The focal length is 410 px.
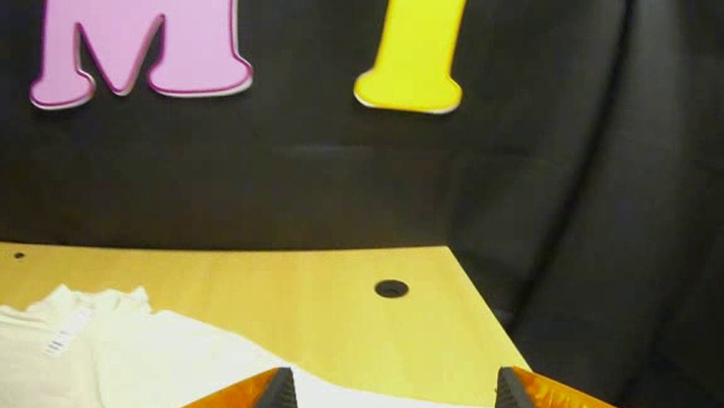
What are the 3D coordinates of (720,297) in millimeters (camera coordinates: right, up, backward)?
(573, -177, -442)

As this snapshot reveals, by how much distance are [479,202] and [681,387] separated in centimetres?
57.9

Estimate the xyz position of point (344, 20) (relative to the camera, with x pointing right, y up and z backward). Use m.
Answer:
(-0.030, 0.296, -0.524)

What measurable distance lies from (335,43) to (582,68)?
1.374 feet

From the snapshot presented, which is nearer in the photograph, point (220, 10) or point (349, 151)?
point (220, 10)

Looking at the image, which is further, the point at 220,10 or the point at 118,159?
the point at 118,159

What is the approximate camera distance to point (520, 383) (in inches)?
4.97

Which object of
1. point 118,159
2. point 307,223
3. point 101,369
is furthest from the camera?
point 307,223

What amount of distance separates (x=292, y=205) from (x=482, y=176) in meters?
0.34

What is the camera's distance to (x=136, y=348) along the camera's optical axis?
0.44 meters

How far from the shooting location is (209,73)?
1.737ft

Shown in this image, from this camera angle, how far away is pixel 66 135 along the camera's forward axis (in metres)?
0.54

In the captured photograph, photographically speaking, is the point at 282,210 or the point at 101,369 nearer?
the point at 101,369

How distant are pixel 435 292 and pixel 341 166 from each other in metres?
0.28

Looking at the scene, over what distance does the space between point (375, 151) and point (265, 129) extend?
0.600 feet

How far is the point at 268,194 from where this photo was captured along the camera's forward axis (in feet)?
2.19

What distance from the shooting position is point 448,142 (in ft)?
2.16

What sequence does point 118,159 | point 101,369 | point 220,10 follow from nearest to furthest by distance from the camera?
point 101,369
point 220,10
point 118,159

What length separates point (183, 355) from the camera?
431mm

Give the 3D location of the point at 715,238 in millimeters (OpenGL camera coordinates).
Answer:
(562, -66, -460)

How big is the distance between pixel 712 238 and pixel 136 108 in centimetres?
94.2

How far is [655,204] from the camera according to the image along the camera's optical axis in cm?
53.7

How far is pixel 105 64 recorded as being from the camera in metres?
0.48
